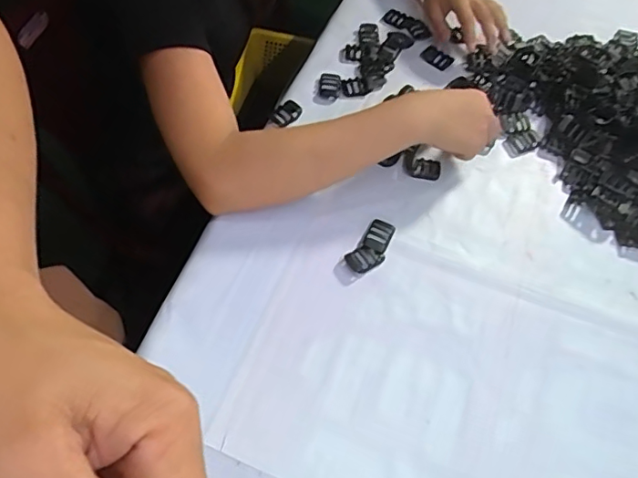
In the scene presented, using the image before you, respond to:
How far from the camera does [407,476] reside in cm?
44.2

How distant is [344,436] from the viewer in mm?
452

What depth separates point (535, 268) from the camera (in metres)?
0.56

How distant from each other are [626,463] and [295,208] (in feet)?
1.23

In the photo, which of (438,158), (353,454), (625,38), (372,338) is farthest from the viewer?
(625,38)

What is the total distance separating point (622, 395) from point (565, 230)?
18.0cm

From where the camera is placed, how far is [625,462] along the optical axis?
0.47 m

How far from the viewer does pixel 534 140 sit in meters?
0.65

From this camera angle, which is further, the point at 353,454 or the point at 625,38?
the point at 625,38

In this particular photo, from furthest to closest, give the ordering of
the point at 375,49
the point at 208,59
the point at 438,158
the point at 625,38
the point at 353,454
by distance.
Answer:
the point at 625,38 > the point at 375,49 > the point at 438,158 > the point at 208,59 > the point at 353,454

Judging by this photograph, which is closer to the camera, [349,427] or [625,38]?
[349,427]

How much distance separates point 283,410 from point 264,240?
16.6 cm

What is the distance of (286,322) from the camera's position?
49.5 centimetres

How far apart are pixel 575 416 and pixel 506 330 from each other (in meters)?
0.09

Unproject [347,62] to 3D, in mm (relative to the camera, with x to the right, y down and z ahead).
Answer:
(36, -221, 685)

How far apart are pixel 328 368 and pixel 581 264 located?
0.965ft

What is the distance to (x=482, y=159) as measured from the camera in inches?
24.93

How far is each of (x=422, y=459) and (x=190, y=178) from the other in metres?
0.34

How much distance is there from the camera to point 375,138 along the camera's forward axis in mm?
514

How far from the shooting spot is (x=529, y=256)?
22.33 inches

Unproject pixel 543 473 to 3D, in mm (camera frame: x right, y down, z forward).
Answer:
(187, 195, 454)

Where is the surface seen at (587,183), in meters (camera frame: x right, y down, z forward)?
(0.302, -0.062, 0.615)

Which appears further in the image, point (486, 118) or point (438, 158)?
point (438, 158)
